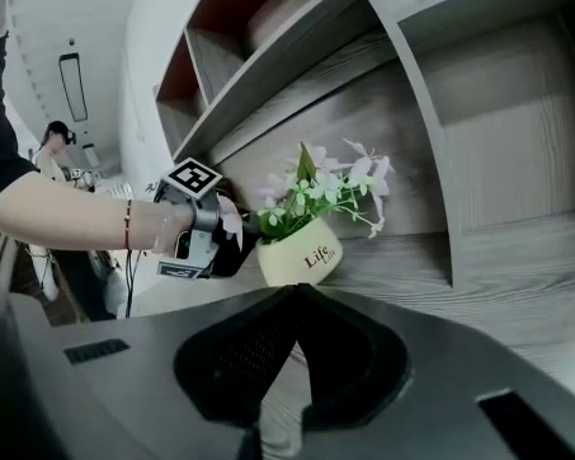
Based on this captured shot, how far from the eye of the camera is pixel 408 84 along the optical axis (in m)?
0.191

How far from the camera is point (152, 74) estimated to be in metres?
0.726

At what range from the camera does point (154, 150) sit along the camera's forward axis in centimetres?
112.2

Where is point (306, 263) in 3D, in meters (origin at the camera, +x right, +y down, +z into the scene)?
(0.024, 0.044, 0.251)

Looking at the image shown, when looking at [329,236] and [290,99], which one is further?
[290,99]

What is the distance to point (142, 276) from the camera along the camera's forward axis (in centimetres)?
96.5

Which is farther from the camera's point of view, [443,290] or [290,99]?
[290,99]

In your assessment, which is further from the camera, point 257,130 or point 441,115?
point 257,130

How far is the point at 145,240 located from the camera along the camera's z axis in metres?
0.211

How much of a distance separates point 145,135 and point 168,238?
1.526 m

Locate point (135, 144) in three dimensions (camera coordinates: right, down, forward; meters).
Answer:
(-1.605, -0.811, 1.573)

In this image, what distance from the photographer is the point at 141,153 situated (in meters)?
1.464

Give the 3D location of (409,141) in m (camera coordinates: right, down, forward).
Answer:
(0.182, -0.125, 0.233)

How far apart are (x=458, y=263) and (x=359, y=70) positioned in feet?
0.936

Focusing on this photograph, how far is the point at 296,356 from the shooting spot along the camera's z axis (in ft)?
0.638

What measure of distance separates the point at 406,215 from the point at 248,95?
34.8cm

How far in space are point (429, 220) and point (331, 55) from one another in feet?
1.017

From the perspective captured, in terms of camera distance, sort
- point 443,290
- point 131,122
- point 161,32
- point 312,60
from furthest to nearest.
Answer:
point 131,122
point 161,32
point 312,60
point 443,290

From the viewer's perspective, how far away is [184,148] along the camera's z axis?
43.9 cm

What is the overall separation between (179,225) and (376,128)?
31.6 centimetres

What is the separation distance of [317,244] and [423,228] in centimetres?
18.9

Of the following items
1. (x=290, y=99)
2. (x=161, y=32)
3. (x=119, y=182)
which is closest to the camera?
(x=290, y=99)

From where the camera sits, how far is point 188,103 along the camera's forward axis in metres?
0.528
